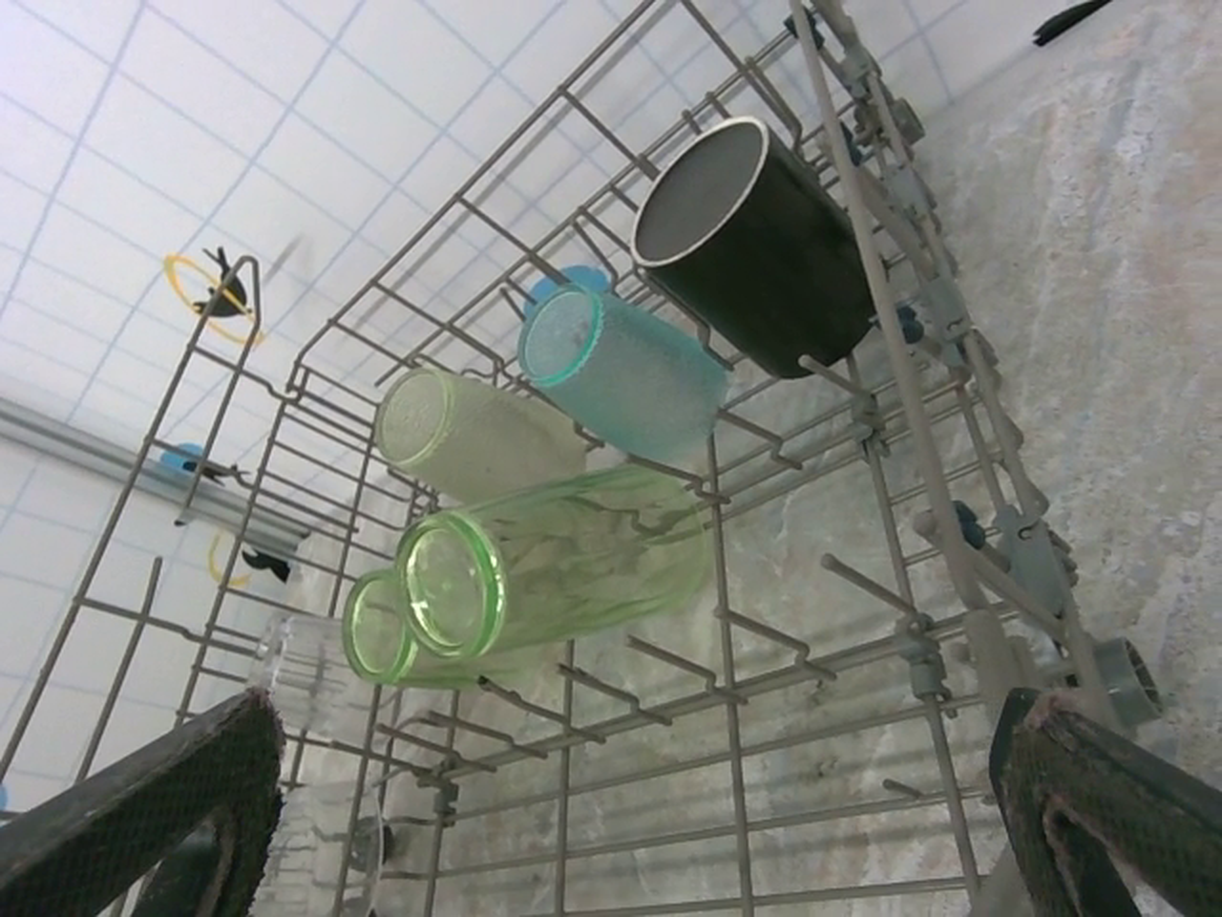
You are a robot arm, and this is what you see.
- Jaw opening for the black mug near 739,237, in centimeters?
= 7.3
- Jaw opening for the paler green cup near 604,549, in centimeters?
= 6.7
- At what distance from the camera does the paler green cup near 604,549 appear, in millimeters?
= 340
